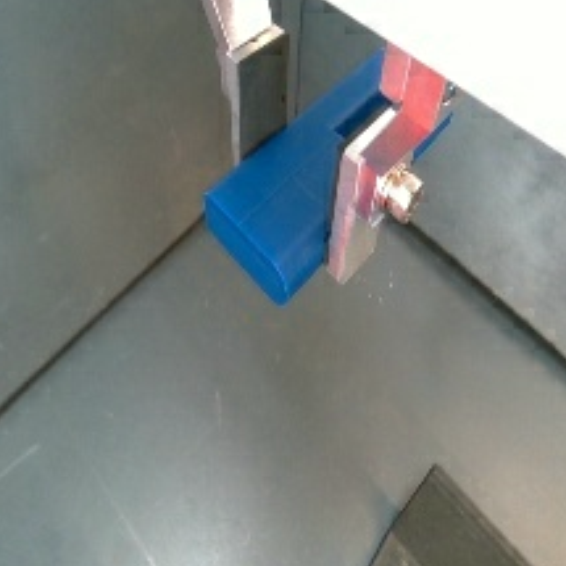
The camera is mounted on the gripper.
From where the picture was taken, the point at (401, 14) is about 7.6 centimetres away.
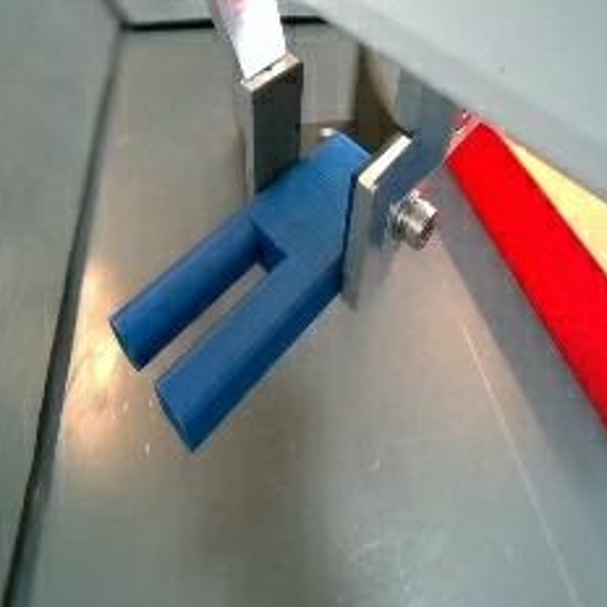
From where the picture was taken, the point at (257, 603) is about 17.8 centimetres away.
